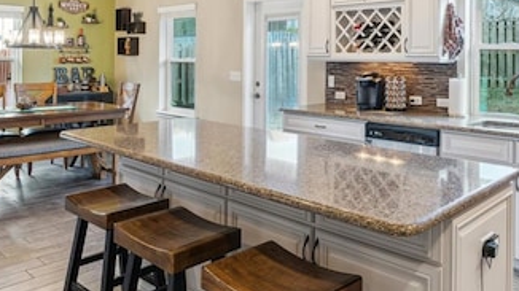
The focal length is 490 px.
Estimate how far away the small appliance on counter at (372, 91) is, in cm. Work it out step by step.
Edges: (370, 72), (370, 110)
Actual size ~ 32.2 cm
Size in pixels = 110 - 72 = 38 px
Distance from the camera = focal length * actual size / size in pixels = 490 * 32.2 / 38 = 415.2 cm
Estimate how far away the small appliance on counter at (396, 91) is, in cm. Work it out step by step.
Edges: (395, 75), (395, 111)
Actual size ~ 30.2 cm
Size in pixels = 111 - 75 = 36 px
Distance from the camera = focal length * actual size / size in pixels = 490 * 30.2 / 36 = 411.1 cm
